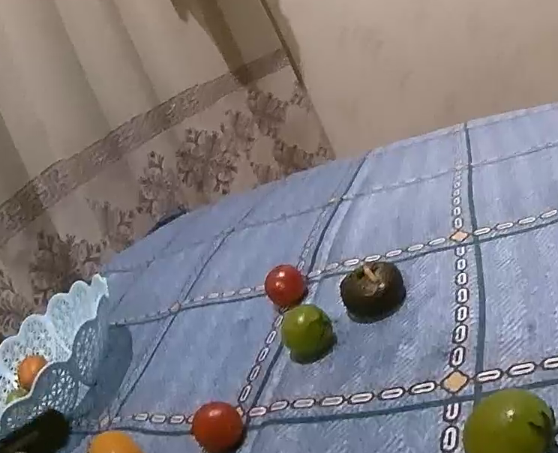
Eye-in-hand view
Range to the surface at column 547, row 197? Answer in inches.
10.9 inches.
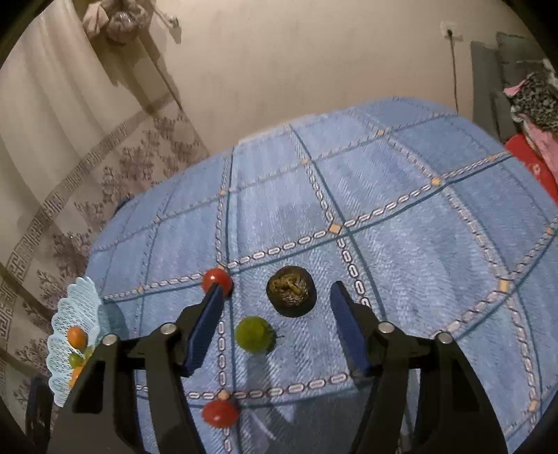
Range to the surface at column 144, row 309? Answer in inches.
8.3 inches.
